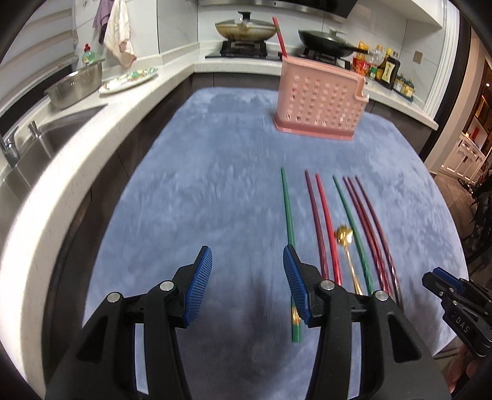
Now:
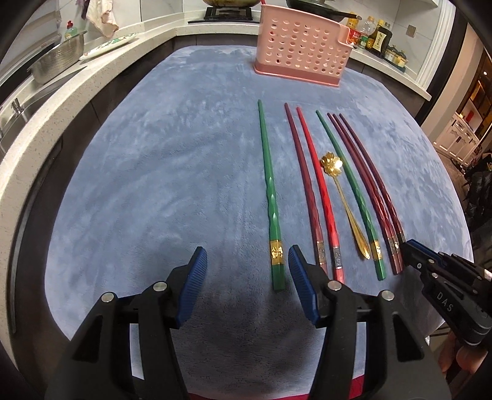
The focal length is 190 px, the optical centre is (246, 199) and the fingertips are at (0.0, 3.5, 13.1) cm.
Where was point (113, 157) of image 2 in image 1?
[149, 221]
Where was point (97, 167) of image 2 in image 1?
[133, 229]
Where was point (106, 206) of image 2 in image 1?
[149, 272]
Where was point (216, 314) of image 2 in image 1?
[250, 359]
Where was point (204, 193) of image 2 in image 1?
[239, 267]
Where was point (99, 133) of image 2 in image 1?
[129, 189]
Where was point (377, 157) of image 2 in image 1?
[384, 218]
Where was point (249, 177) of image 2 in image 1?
[276, 252]
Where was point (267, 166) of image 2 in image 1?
[291, 240]
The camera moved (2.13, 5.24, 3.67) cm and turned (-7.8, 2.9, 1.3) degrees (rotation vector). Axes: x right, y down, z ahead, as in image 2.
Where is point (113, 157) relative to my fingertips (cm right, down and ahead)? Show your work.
Same point in image 1: (149, 221)
Lens distortion: too large to triangulate
Depth ~ 18.0 cm
Right of the camera ~ -15.8 cm
Down from the camera ~ -5.1 cm
From the fingertips = (right, down, depth) - fingertips = (-15.8, -5.1, 18.0) - (0.0, 3.5, 13.1) = (-15.8, -8.6, 4.9) cm
Between the fingers? no
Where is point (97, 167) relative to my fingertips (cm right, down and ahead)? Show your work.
Same point in image 1: (133, 229)
Lens distortion: too large to triangulate
Depth ~ 17.1 cm
Right of the camera ~ -17.7 cm
Down from the camera ~ -3.8 cm
From the fingertips = (right, down, depth) - fingertips = (-17.7, -3.8, 17.1) - (0.0, 3.5, 13.1) = (-17.7, -7.3, 4.0) cm
Between the fingers? no
